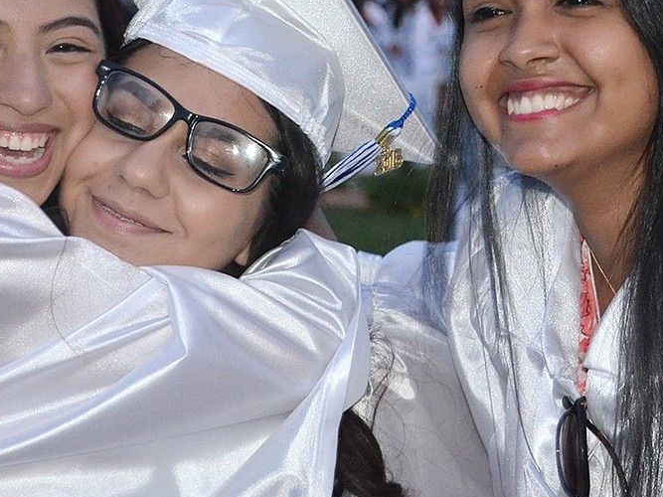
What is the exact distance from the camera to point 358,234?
398 inches

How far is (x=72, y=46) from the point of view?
3051mm

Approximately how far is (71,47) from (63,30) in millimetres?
45

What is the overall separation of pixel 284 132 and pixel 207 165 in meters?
0.20

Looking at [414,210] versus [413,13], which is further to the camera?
[413,13]

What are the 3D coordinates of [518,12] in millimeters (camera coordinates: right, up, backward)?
(372, 470, -2702)

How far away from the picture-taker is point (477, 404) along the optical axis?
2986 millimetres

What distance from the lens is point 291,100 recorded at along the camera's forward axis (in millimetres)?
3024

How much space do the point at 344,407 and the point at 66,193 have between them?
2.74 feet

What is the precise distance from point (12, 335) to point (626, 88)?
1265 millimetres

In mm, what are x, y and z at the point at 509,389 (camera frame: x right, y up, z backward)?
(378, -298, -2913)

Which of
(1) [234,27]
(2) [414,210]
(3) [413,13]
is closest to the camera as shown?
(1) [234,27]

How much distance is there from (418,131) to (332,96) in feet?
1.08

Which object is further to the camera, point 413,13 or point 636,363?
point 413,13

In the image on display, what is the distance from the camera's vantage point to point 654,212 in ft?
8.74

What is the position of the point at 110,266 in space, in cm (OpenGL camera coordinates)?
(-44, -4, -269)

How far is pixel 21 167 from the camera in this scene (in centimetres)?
301

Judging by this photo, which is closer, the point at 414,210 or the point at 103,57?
the point at 103,57

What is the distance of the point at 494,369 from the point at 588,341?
214mm

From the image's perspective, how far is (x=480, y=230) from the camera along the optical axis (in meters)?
3.14

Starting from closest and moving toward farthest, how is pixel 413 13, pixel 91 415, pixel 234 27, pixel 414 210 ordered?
1. pixel 91 415
2. pixel 234 27
3. pixel 414 210
4. pixel 413 13

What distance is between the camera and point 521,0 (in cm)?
268

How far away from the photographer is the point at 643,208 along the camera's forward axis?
270 cm
